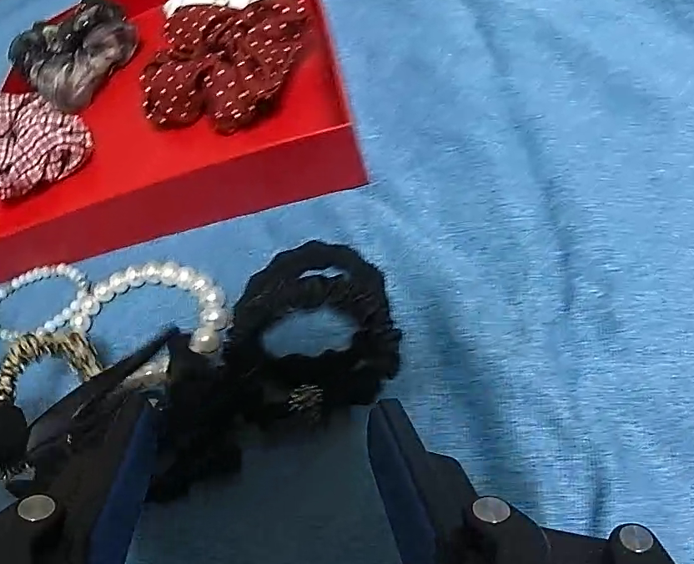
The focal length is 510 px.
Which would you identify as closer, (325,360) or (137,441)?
(137,441)

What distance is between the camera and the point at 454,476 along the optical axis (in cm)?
8.7

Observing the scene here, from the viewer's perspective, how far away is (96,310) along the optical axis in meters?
0.209

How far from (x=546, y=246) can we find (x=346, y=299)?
0.252 feet

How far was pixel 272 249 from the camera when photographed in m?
0.208

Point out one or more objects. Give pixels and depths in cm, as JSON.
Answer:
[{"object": "blue cloth", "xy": [603, 200], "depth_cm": 18.2}, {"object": "black scrunchie", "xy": [312, 334], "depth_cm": 18.3}]

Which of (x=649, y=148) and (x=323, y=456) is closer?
(x=323, y=456)

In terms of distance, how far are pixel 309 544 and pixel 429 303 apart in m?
0.090

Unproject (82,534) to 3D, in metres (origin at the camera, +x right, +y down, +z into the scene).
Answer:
(-0.041, 0.041, 0.067)

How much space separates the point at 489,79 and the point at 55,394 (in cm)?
24.6

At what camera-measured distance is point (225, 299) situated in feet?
0.648

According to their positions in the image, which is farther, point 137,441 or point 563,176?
point 563,176

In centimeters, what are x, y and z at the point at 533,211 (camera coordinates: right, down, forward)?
(7.3, -2.6, 18.8)

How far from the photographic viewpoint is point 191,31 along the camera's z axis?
24.8 centimetres

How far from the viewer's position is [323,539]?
0.145m

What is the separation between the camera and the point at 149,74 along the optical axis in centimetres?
24.5

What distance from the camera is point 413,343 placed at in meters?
0.173

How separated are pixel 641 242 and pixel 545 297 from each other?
4.6 centimetres
